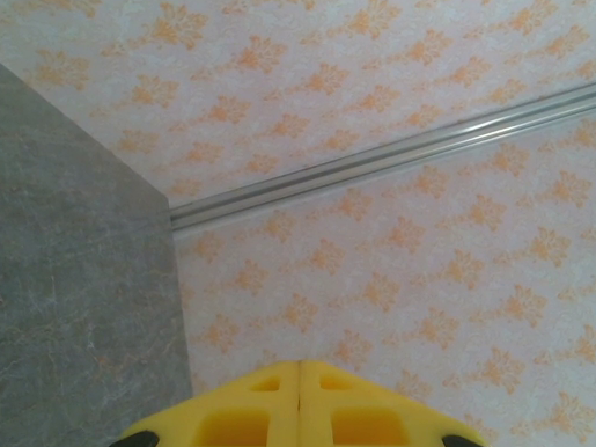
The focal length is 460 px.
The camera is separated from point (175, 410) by 0.071 m.
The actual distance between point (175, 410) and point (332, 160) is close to 0.667 m.
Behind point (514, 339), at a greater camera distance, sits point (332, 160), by 0.108 m.
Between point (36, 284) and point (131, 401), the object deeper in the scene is point (131, 401).
